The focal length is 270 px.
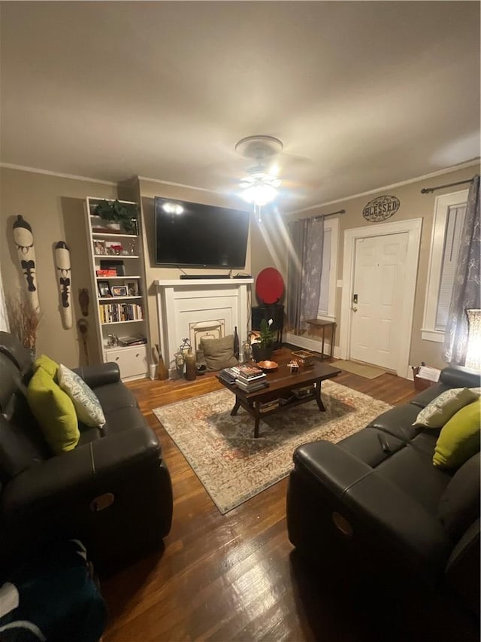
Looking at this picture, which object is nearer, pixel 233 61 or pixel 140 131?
pixel 233 61

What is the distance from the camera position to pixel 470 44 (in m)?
1.34

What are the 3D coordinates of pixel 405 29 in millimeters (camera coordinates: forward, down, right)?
(1255, -1361, 772)

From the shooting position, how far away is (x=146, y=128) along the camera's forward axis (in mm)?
2090

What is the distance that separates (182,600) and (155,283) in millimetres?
2898

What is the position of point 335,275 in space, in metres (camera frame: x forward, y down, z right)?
(4.26, -0.72, 1.51)

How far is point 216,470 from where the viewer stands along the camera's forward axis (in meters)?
1.90

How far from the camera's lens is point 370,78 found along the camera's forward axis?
1.57m

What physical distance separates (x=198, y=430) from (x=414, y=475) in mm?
1610

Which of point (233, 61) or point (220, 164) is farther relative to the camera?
point (220, 164)

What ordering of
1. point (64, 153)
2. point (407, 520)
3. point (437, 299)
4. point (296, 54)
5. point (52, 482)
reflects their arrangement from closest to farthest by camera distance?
point (407, 520) → point (52, 482) → point (296, 54) → point (64, 153) → point (437, 299)

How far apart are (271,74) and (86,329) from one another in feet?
10.5

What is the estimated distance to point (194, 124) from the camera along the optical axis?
202 cm

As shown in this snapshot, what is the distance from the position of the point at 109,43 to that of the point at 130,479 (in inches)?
82.1

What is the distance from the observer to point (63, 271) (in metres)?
3.12

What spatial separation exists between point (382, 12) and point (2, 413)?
2.49m

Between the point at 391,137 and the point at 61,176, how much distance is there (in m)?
3.42

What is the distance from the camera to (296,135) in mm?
2172

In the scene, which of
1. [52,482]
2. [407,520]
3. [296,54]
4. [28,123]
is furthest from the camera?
[28,123]

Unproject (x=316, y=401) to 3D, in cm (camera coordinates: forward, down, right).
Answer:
(280, 84, 79)

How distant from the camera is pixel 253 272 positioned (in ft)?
16.4

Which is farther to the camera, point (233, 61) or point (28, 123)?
point (28, 123)

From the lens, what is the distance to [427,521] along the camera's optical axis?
90 cm
